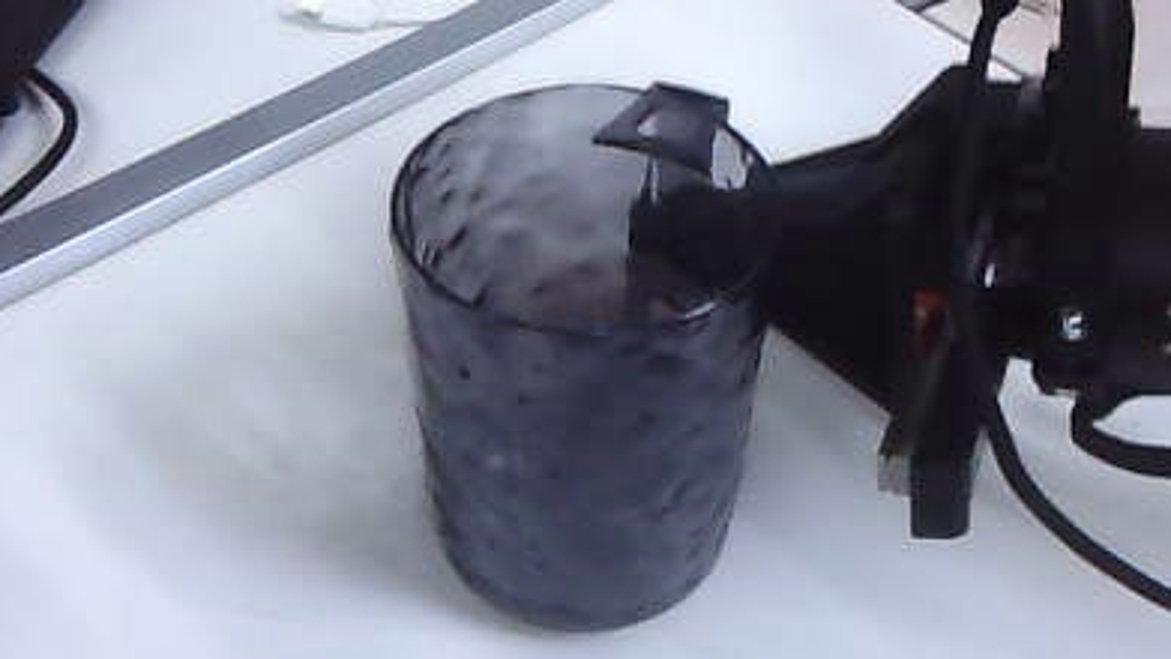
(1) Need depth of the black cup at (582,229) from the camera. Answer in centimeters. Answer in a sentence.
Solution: Relative to the camera, the black cup at (582,229) sits at a depth of 27.9 centimeters.
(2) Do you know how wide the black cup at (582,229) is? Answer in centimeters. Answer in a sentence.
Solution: The width across the black cup at (582,229) works out to 6.5 centimeters.
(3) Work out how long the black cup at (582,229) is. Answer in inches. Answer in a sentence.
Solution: The maximum extent of the black cup at (582,229) is roughly 4.7 inches.
